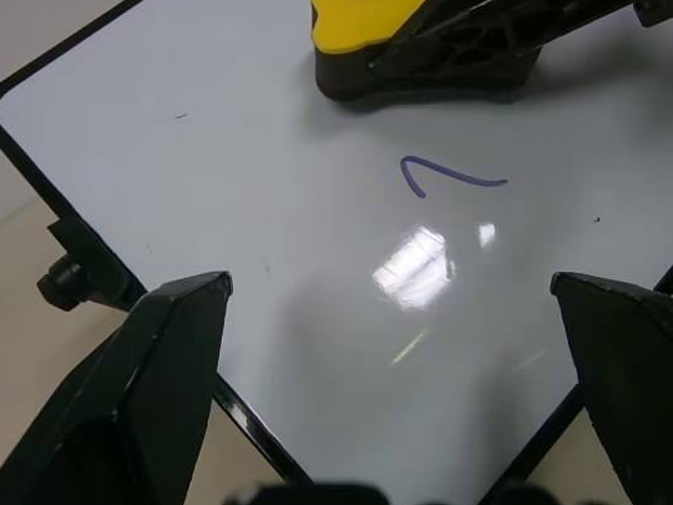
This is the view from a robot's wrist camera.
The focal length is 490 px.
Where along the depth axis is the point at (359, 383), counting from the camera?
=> 4.9 inches.
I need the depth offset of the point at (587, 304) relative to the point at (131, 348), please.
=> 0.9 inches.
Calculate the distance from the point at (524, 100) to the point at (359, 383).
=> 4.1 inches.
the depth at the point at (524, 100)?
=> 6.1 inches.
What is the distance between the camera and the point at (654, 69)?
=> 6.0 inches.
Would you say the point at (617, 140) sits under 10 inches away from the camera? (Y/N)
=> Y.
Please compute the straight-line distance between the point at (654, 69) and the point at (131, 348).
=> 6.8 inches.
